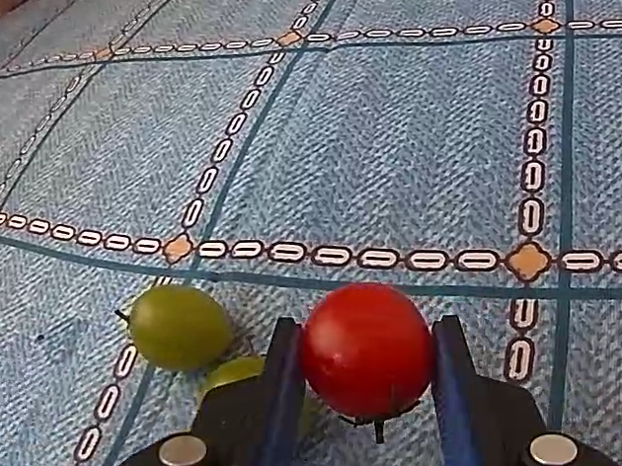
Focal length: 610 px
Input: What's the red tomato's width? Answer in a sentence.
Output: In reality, the red tomato is 25 millimetres wide.
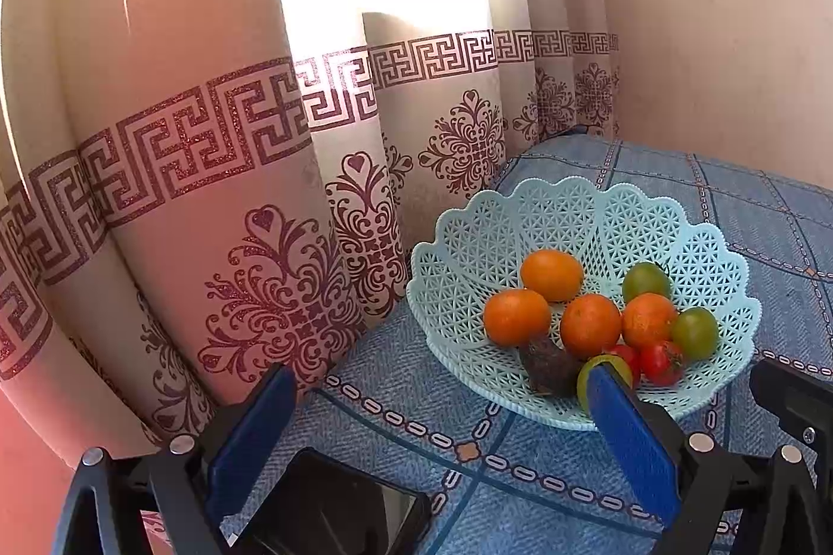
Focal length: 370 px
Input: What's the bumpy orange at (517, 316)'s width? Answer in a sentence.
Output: In reality, the bumpy orange at (517, 316) is 41 millimetres wide.
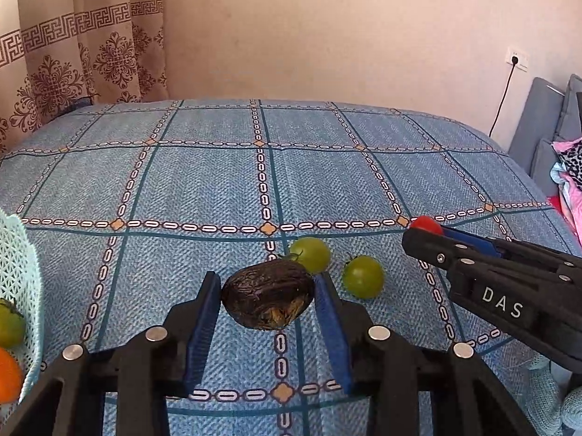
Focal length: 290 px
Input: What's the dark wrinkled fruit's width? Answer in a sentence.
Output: In reality, the dark wrinkled fruit is 37 millimetres wide.
